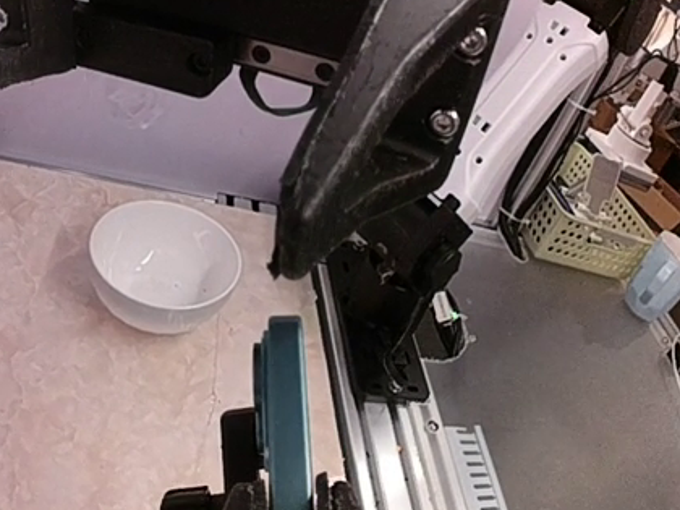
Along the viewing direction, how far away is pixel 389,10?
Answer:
9.0 cm
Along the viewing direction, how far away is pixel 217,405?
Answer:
40.6 cm
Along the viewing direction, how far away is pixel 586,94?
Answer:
64.3 cm
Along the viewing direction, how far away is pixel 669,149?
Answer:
336.4 cm
